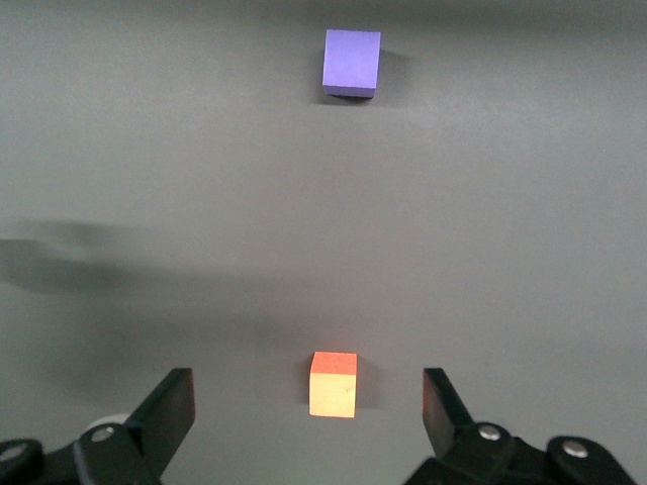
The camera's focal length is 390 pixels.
> Which is farther from the spot the photo was taken from, the spot at (208, 389) or the spot at (595, 108)?
spot at (208, 389)
> Which has the larger distance to the camera, the spot at (491, 119) or the spot at (220, 419)?
spot at (220, 419)
> Is the spot at (328, 45) at less than 200 mm from the camera?
no
> What distance is the spot at (319, 253) from the camera at? In millimetres, please.
537
